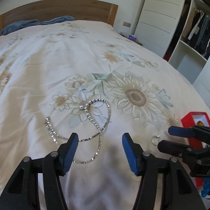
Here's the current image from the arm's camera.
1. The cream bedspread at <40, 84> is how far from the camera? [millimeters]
178 millimeters
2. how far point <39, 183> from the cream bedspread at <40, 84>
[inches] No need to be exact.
7 inches
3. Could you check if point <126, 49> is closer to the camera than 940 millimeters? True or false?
True
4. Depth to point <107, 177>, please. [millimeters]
109 millimeters
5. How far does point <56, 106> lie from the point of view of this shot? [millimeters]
155 millimeters
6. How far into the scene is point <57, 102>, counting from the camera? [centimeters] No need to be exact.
16 centimeters
